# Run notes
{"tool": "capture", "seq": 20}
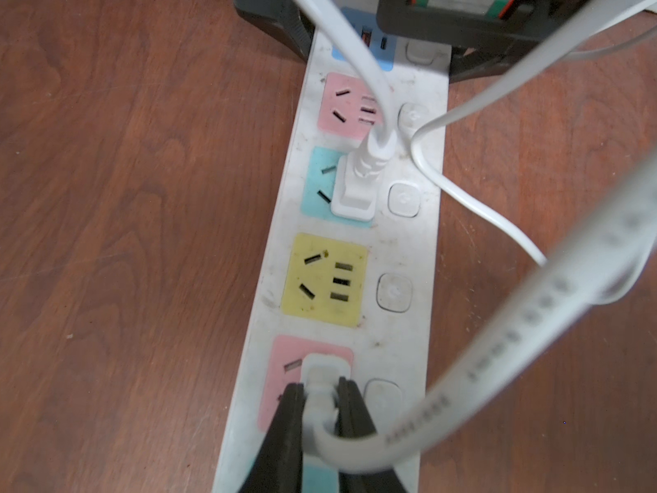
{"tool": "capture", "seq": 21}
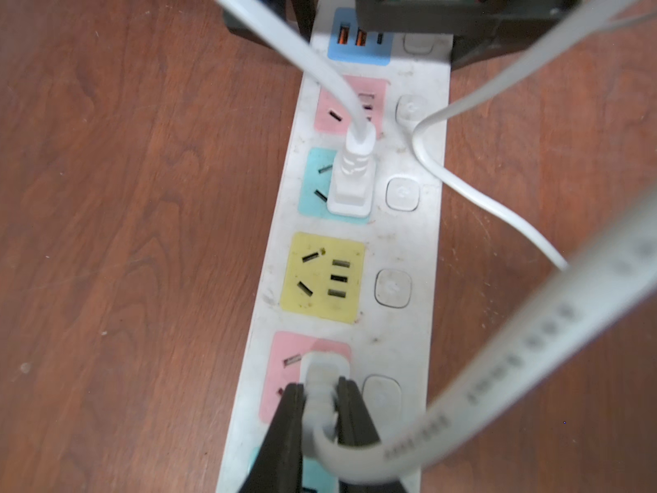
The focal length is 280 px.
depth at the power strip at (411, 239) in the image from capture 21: 12.9 centimeters.
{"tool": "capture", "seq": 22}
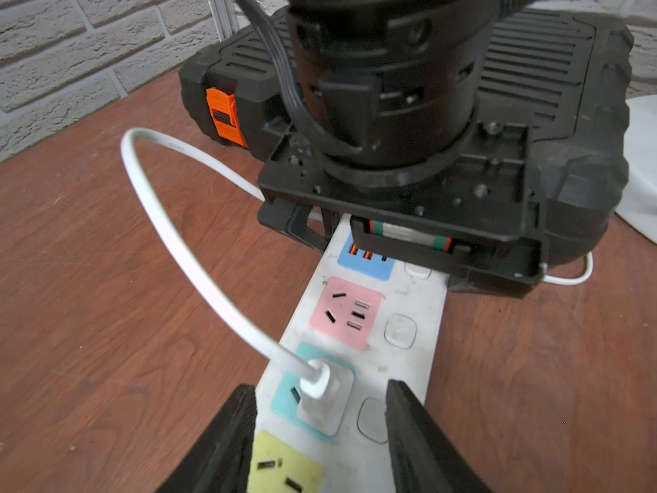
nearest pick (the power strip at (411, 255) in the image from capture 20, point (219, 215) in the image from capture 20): The power strip at (411, 255) in the image from capture 20.
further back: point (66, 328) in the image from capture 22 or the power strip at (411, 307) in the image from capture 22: Point (66, 328) in the image from capture 22.
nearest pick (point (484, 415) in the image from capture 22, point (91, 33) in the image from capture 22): Point (484, 415) in the image from capture 22.
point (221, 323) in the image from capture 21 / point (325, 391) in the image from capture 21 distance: 8.2 centimeters.
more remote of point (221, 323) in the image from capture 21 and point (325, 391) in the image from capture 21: Point (221, 323) in the image from capture 21.
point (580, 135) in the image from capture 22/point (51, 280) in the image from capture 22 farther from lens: Point (51, 280) in the image from capture 22.
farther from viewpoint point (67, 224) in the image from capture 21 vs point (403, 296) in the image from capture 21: Point (67, 224) in the image from capture 21.
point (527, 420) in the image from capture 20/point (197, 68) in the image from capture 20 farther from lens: Point (197, 68) in the image from capture 20.
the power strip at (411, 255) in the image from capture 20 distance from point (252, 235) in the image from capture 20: 8.5 centimeters.
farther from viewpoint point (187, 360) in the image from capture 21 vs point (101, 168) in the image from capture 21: Point (101, 168) in the image from capture 21.
